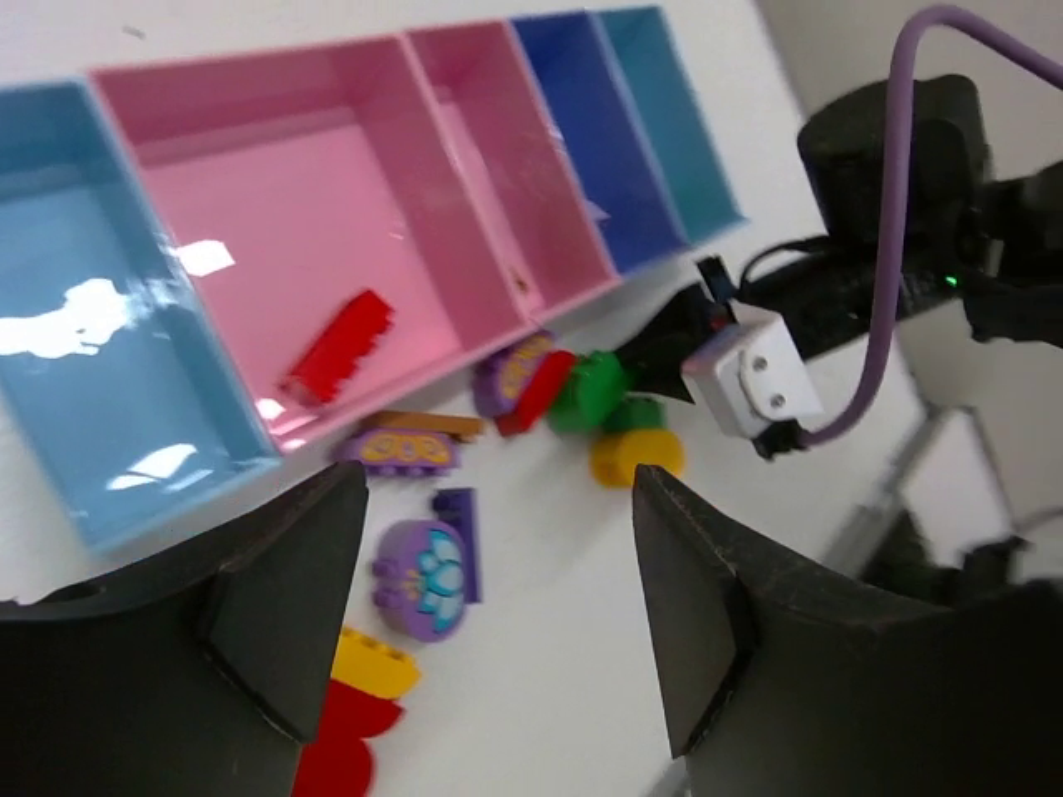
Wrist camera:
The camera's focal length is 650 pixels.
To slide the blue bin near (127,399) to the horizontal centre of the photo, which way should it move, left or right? right
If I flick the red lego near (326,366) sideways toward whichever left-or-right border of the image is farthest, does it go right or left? right
